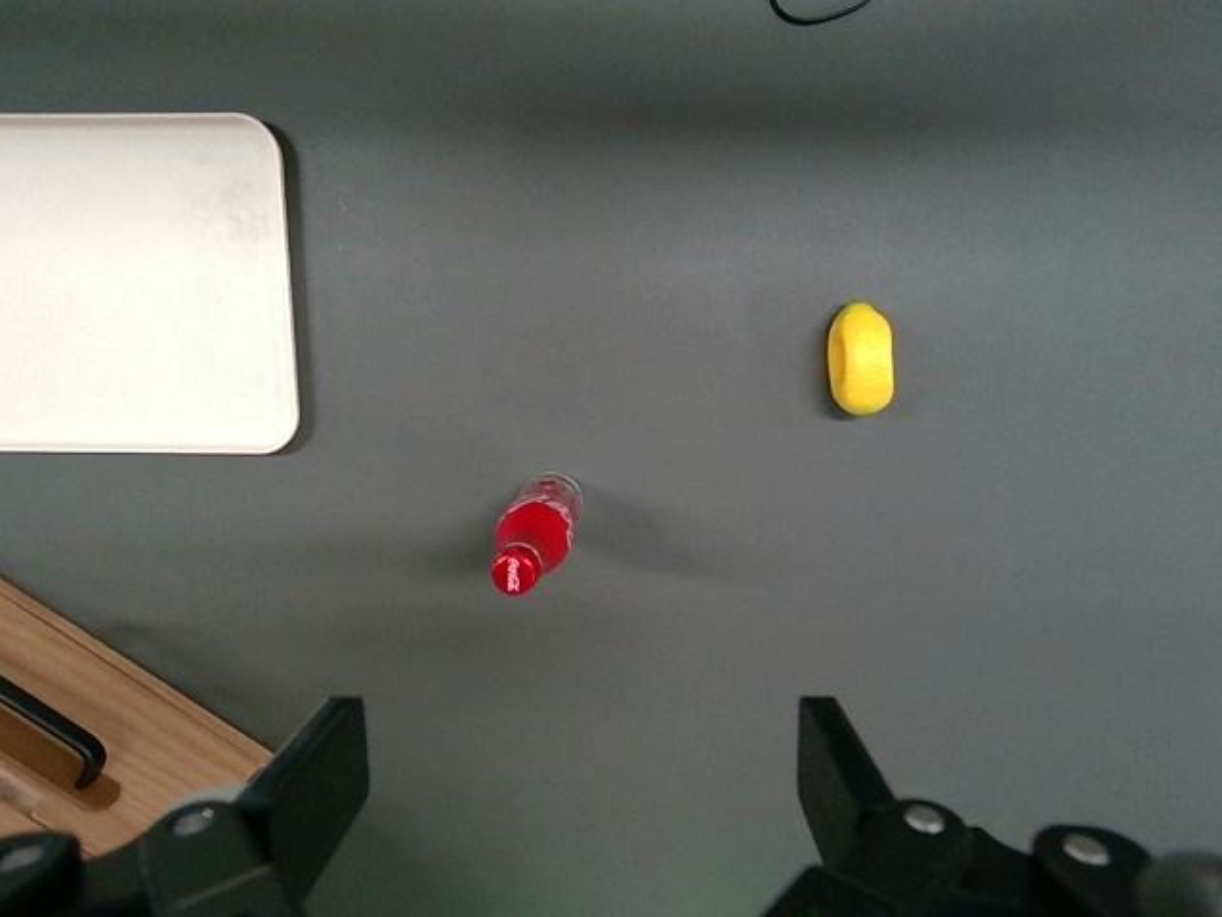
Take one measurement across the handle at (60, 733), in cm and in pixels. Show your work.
Real size ≈ 9.3 cm
Opposite edges: (15, 684), (99, 776)
Size in pixels = √((99 - 15)² + (776 - 684)²) = 125 px
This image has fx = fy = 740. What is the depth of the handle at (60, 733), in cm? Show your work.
Distance = focal length × real size / size in pixels = 740 × 9.3 / 125 = 55.1 cm
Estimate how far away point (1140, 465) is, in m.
0.603
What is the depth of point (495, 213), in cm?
58.5
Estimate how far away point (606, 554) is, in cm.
63.0
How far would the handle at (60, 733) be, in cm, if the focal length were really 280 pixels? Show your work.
Distance = focal length × real size / size in pixels = 280 × 9.3 / 125 = 20.8 cm
